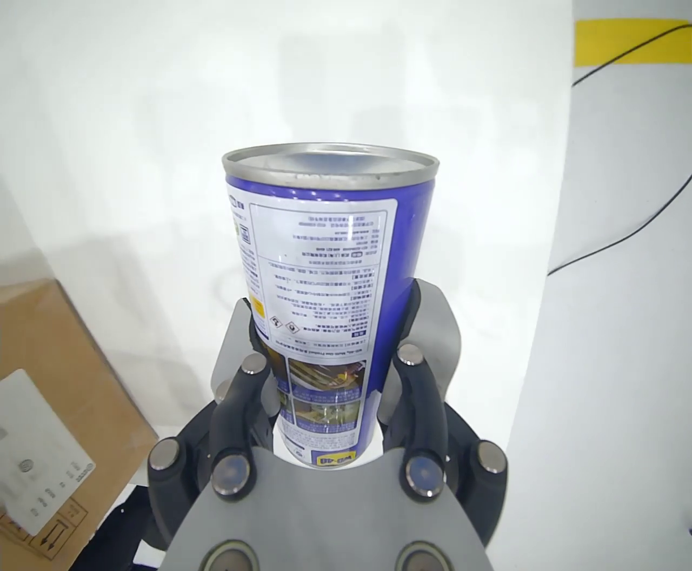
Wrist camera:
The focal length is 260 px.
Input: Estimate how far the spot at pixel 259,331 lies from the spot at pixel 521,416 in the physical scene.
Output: ~123.6 cm.
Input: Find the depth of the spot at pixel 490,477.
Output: ~6.5 cm.
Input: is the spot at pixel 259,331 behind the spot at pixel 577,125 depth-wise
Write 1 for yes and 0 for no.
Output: 0
